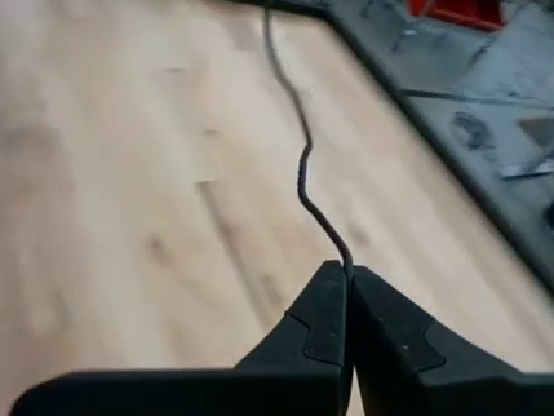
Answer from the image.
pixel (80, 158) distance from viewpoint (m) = 0.33
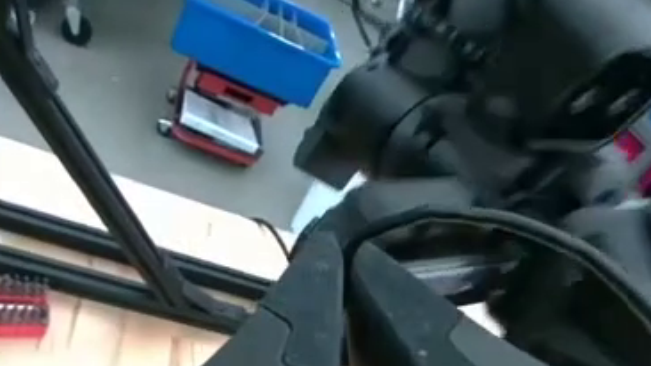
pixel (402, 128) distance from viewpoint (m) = 0.23
